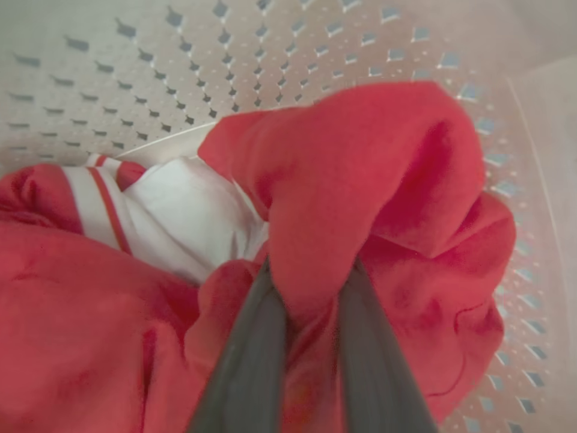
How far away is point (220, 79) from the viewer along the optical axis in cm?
12.3

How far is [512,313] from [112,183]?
214 mm

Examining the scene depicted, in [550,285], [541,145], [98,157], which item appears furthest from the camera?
[98,157]

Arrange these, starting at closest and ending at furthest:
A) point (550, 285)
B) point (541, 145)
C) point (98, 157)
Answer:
1. point (541, 145)
2. point (550, 285)
3. point (98, 157)

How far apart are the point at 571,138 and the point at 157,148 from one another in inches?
7.22

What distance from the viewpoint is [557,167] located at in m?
0.089

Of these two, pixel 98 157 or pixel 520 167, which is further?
pixel 98 157

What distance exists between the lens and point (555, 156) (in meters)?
0.088

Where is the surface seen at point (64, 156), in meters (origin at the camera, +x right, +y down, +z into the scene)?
(-0.110, -0.029, 0.153)

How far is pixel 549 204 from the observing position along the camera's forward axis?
0.098 meters

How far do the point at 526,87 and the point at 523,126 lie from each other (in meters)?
0.014

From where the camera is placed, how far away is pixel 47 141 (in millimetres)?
132

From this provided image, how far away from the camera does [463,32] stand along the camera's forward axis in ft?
0.280

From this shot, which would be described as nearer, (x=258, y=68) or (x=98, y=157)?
(x=258, y=68)

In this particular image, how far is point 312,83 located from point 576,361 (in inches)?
6.51

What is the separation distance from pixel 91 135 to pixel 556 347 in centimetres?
22.4

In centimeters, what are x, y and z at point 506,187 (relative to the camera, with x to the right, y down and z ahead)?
(8.7, -1.2, 11.0)

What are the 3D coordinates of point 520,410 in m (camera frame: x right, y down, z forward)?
(0.109, 0.092, 0.127)

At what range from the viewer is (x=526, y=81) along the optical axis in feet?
0.271

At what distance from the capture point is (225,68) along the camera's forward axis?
4.57 inches

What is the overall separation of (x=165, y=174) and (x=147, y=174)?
0.011 m

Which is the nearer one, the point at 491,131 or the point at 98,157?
the point at 491,131

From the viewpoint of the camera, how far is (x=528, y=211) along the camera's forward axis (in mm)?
107
